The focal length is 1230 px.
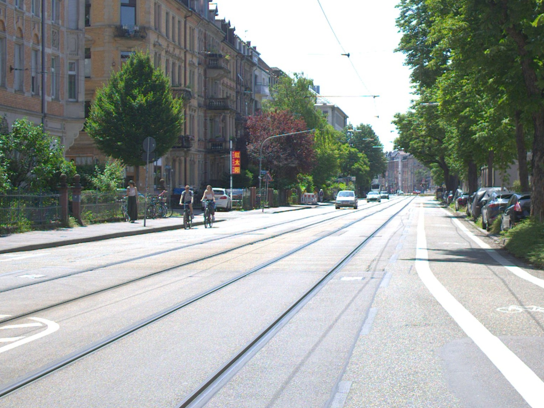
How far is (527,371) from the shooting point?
9887 millimetres

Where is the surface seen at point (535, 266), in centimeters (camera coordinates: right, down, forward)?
(490, 116, 2288)

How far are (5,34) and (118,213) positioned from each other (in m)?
10.4

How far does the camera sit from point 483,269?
861 inches

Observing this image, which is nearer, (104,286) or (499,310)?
(499,310)

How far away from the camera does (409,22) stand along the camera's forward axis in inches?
2900

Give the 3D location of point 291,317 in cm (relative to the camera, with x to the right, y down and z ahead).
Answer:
(23, 130, 1421)

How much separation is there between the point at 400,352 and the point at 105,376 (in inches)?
111

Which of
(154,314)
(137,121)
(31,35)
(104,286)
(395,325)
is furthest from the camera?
(137,121)

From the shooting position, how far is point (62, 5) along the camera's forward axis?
62.0m

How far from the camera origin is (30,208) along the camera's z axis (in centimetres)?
3937

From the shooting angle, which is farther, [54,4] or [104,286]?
[54,4]

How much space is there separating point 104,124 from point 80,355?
58.8 metres

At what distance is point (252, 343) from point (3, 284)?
7865 millimetres

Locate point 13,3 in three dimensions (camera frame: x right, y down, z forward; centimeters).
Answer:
(-1157, -894, 5534)

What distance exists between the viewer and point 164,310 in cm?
1486

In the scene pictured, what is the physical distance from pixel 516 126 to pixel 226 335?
41150 mm

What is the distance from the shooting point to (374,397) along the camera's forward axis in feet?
28.5

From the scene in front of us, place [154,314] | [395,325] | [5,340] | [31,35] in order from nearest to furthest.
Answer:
[5,340], [395,325], [154,314], [31,35]

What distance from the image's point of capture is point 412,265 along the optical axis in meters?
22.7

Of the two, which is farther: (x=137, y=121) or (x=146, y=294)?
(x=137, y=121)

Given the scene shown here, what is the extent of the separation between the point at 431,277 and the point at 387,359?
9.49m

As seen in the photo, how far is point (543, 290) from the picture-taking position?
1737 cm
